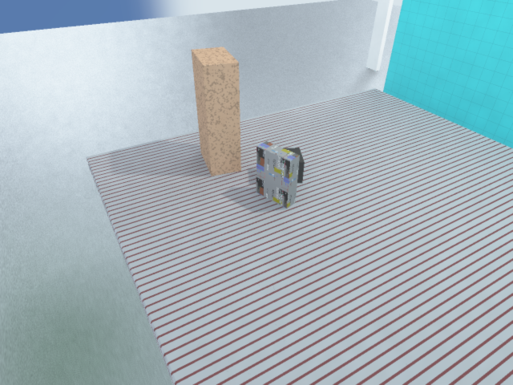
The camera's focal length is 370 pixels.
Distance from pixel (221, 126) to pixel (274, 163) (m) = 0.12
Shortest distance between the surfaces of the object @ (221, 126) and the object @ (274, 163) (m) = 0.06
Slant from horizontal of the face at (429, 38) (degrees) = 90
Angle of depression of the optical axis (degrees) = 36
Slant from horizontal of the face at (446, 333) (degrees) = 0
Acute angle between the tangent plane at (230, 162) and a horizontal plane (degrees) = 90
